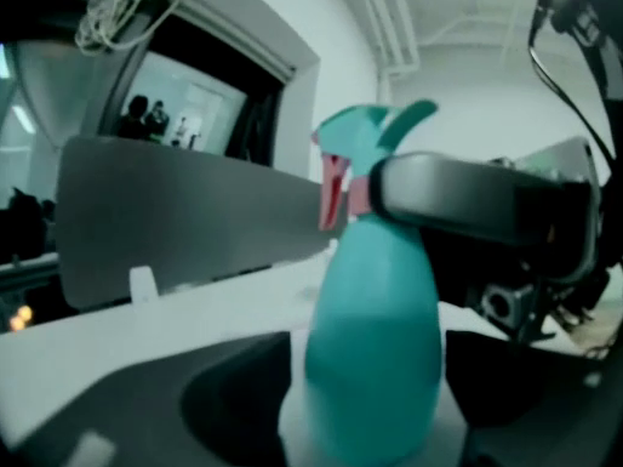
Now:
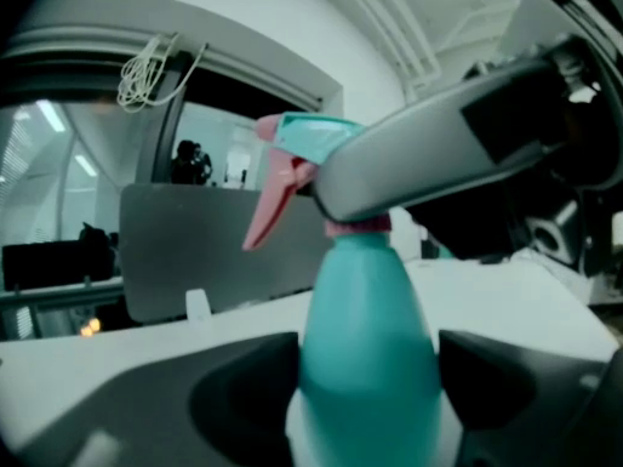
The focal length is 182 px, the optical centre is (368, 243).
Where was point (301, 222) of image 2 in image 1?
[261, 196]
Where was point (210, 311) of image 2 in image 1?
[157, 293]
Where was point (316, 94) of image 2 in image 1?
[291, 63]
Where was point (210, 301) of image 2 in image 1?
[157, 281]
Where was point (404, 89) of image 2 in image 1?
[379, 74]
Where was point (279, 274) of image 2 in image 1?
[234, 252]
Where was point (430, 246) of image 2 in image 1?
hidden
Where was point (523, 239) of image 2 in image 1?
moved
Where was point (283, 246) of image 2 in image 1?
[240, 221]
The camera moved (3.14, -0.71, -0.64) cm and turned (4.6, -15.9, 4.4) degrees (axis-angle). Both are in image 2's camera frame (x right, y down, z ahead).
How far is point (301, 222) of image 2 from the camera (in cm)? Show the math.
In image 1: (261, 196)
Lens distortion: too large to triangulate
Estimated depth ≈ 43.6 cm
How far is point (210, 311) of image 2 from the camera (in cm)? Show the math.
In image 1: (157, 293)
Lens distortion: too large to triangulate
Estimated depth ≈ 27.4 cm
